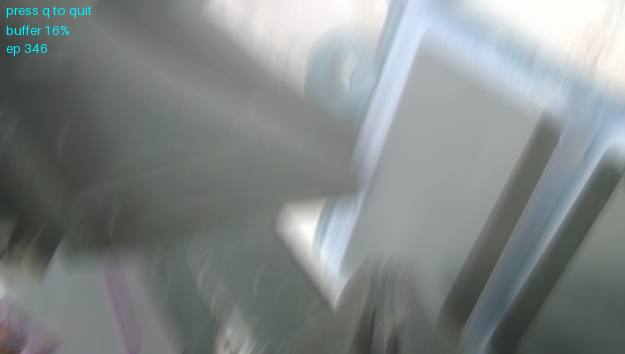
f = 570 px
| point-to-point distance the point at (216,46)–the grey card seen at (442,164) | 7.4 cm |
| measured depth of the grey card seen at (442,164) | 15.8 cm |
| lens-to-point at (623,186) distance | 11.4 cm |
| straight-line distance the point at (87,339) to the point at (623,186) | 47.4 cm |
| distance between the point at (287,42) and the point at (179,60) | 7.2 cm |
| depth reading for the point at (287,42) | 23.8 cm |
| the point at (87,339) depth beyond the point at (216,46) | 32.1 cm |
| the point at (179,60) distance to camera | 17.6 cm |
